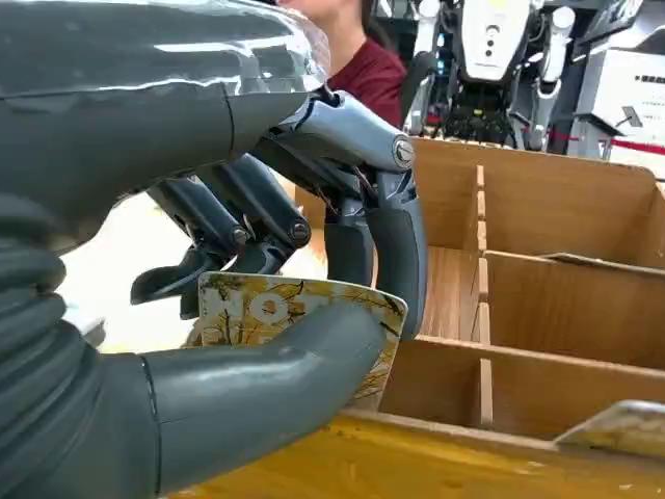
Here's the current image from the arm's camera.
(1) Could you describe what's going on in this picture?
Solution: A dark grey robotic hand is pinching a card with a picture of trees and pale lettering on it. Beside it is a wooden box divided into compartments, with another card visible near the right edge. In the background there is a person in a dark red top and a white and black humanoid robot.
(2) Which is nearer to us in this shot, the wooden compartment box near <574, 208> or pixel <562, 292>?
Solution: Pixel <562, 292> is the nearer one.
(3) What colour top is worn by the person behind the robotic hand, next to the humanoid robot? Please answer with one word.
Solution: Maroon
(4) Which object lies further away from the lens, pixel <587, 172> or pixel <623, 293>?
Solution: Pixel <587, 172> is farther.
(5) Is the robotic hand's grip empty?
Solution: No, it's holding a card.
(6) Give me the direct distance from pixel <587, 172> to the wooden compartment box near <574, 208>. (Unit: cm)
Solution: About 2.1 cm.
